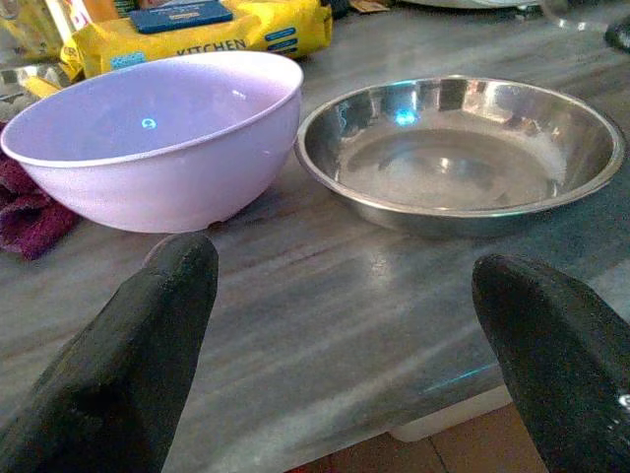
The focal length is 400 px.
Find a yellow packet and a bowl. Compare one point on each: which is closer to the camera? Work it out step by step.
Yellow packet: pixel (293, 29), depth ≈ 38.4 cm
Bowl: pixel (119, 172), depth ≈ 15.0 cm
Comparison: 15.0 < 38.4
Closer to the camera: bowl
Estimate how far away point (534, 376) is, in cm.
7.6
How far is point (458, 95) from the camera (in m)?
0.26
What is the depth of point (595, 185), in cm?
16.0
